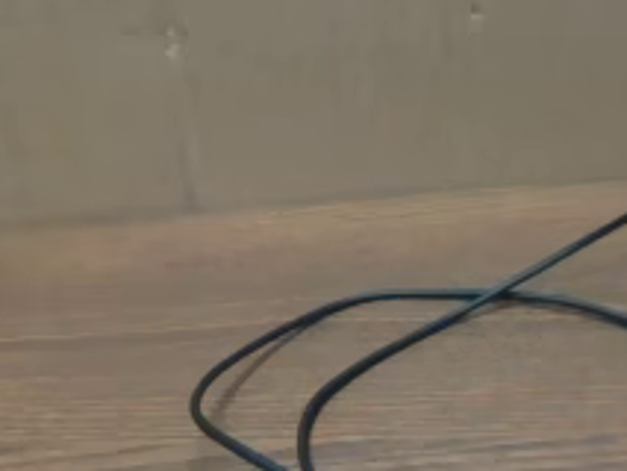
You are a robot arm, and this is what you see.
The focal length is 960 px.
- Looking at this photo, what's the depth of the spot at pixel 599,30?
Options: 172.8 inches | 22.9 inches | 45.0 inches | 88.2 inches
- 22.9 inches
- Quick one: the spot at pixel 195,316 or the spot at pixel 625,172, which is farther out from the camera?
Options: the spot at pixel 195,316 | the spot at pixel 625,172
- the spot at pixel 625,172
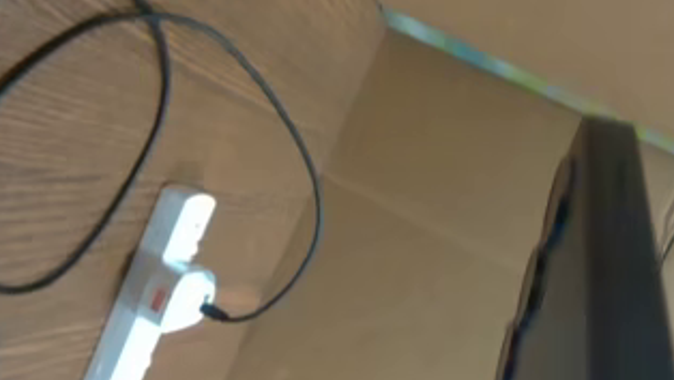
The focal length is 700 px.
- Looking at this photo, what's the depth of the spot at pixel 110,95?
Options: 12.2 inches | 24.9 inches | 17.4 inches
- 17.4 inches
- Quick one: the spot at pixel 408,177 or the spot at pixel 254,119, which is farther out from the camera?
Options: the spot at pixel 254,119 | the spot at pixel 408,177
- the spot at pixel 408,177
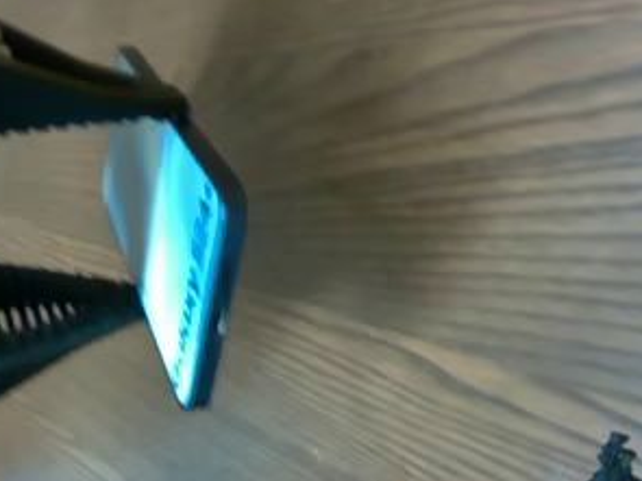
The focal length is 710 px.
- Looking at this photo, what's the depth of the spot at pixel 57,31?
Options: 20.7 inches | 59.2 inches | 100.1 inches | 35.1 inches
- 20.7 inches
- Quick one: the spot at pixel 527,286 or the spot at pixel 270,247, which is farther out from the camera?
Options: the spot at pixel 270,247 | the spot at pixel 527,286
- the spot at pixel 270,247
